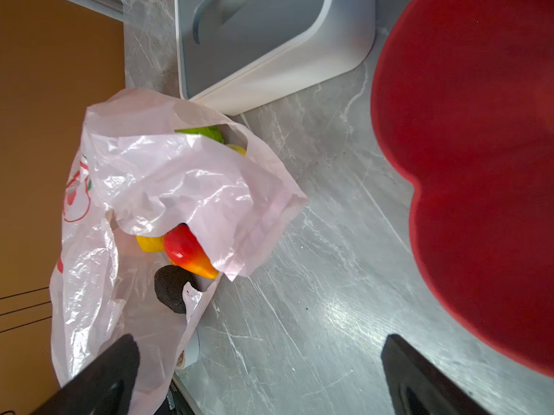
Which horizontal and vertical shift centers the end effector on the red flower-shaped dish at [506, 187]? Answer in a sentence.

That's 11.5 centimetres right and 4.5 centimetres up.

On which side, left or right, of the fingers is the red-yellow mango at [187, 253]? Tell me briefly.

Left.

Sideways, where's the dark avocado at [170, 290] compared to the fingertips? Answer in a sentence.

That's 13.3 centimetres left.

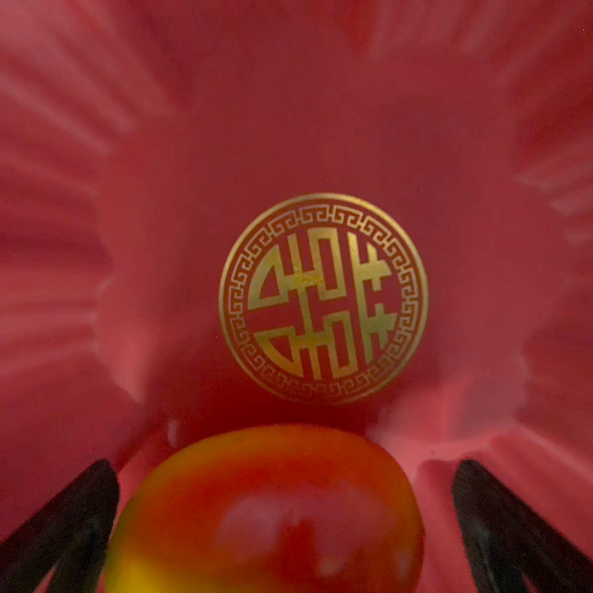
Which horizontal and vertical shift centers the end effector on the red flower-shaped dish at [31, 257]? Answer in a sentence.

That's 6.8 centimetres left and 5.4 centimetres up.

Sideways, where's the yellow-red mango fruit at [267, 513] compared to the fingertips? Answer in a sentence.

That's 0.4 centimetres left.

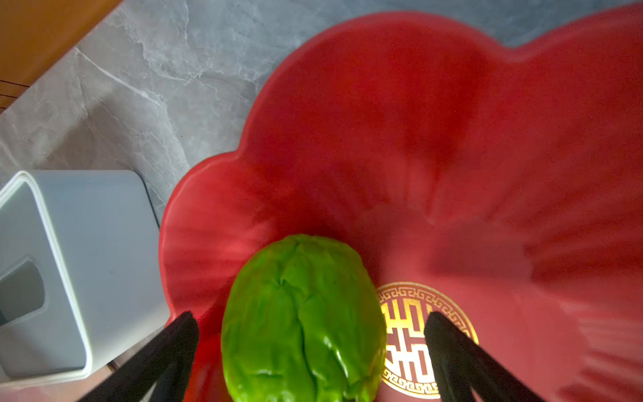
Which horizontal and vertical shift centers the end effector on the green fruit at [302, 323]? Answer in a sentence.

That's 0.3 centimetres left and 1.6 centimetres up.

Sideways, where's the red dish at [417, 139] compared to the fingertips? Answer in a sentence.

That's 4.2 centimetres right.

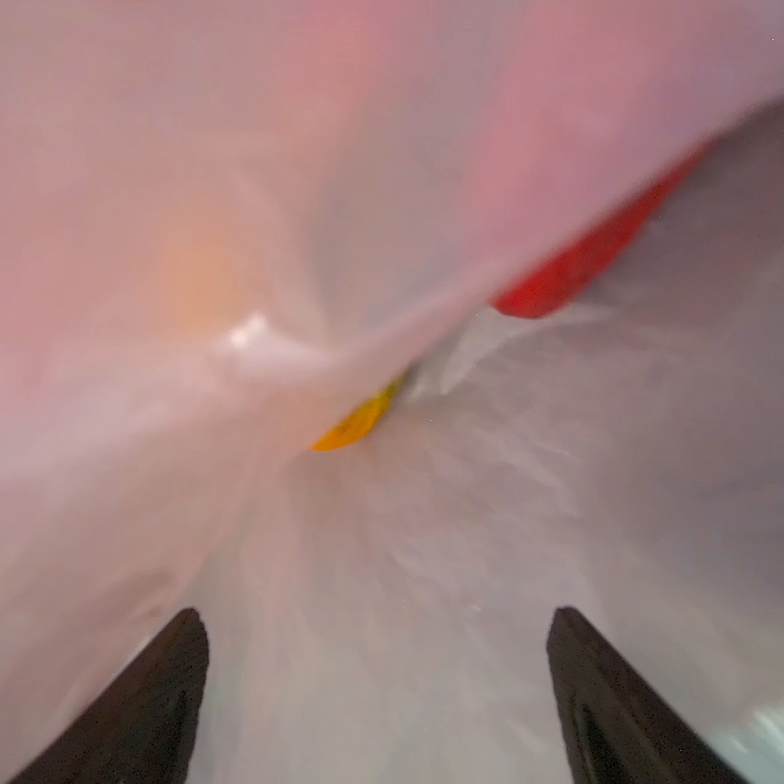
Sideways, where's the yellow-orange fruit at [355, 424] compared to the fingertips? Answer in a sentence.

That's 1.1 centimetres left.

